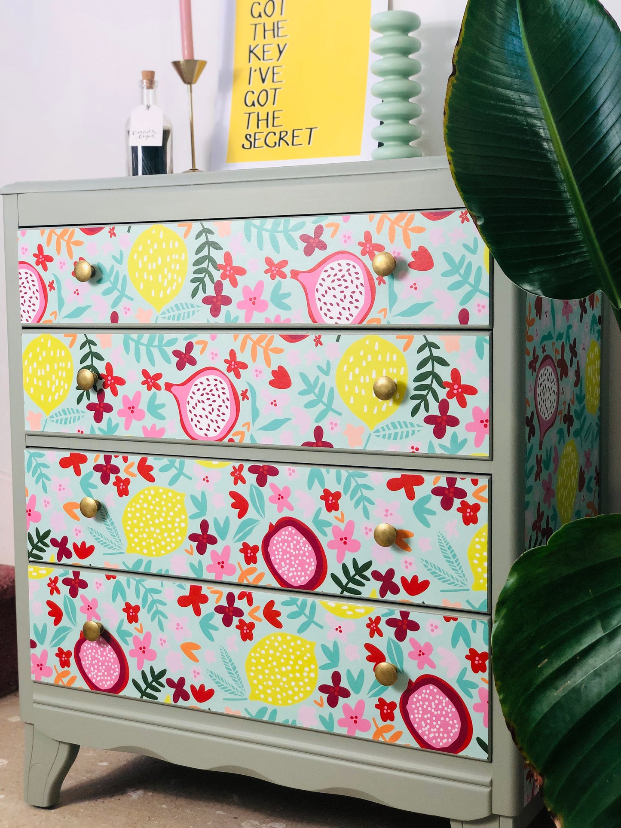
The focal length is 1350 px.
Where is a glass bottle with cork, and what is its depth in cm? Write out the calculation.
Location: (149, 134)
Edge pixels: (147, 71), (149, 175)
Apparent span = sqrt((149 - 147)^2 + (175 - 71)^2) = 104 px
Real span ≈ 16.9 cm
Distance = focal length * real span / apparent span = 1350 * 16.9 / 104 = 219.4 cm
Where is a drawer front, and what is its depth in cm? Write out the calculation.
Location: (262, 270)
Edge pixels: (21, 273), (487, 270)
Apparent span = sqrt((487 - 21)^2 + (273 - 270)^2) = 466 px
Real span ≈ 64.7 cm
Distance = focal length * real span / apparent span = 1350 * 64.7 / 466 = 187.4 cm
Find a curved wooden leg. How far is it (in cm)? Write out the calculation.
Location: (45, 767)
Edge pixels: (43, 807), (46, 736)
Apparent span = sqrt((46 - 43)^2 + (807 - 736)^2) = 71 px
Real span ≈ 11.0 cm
Distance = focal length * real span / apparent span = 1350 * 11.0 / 71 = 209.2 cm
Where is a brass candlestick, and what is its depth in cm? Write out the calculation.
Location: (190, 79)
Edge pixels: (189, 60), (194, 171)
Apparent span = sqrt((194 - 189)^2 + (171 - 60)^2) = 111 px
Real span ≈ 18.3 cm
Distance = focal length * real span / apparent span = 1350 * 18.3 / 111 = 222.6 cm
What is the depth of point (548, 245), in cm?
151.6
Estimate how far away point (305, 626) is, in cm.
189.1
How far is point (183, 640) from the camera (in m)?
1.97
